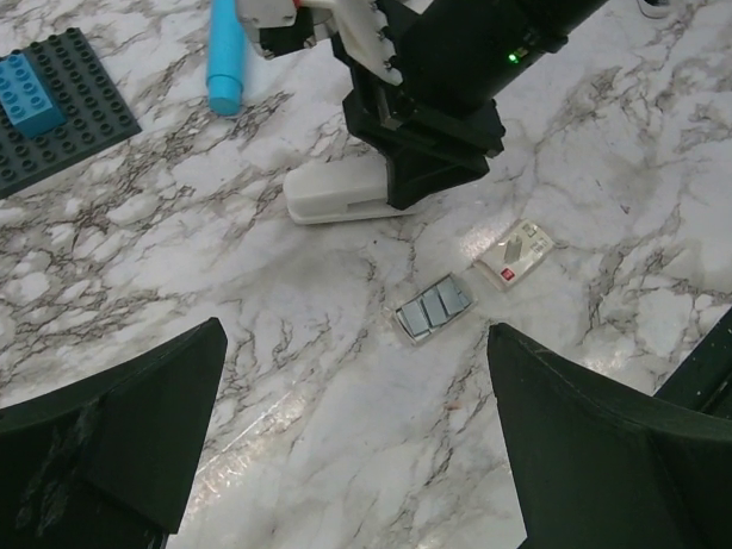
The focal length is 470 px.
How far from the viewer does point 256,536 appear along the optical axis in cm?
29.4

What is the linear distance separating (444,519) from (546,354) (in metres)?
0.233

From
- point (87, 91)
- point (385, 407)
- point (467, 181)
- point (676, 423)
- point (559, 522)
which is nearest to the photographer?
point (676, 423)

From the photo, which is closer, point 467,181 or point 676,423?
point 676,423

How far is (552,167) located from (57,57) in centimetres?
43.9

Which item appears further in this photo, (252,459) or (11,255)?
(11,255)

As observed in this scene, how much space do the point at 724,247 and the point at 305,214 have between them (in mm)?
338

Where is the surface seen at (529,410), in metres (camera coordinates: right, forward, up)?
(0.039, 0.110, -0.032)

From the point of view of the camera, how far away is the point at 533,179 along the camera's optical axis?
0.388m

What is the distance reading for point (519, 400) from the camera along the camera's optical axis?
0.118 meters

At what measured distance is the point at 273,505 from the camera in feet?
0.985

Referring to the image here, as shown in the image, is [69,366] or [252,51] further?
[252,51]

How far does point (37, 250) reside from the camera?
1.170 feet

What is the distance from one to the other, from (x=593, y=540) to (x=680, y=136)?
1.447ft

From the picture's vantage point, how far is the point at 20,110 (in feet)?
1.181

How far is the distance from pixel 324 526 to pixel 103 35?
46.0cm

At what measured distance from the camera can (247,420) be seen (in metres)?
0.318

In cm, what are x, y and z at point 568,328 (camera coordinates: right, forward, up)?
(15.1, 34.5, -4.0)

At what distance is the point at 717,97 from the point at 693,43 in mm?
65

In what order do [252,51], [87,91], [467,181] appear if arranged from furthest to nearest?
[252,51] → [87,91] → [467,181]

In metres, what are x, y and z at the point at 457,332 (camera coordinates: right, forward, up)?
(0.067, 0.342, -0.043)

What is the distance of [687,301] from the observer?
0.354 metres

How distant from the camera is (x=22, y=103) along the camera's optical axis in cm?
36.7
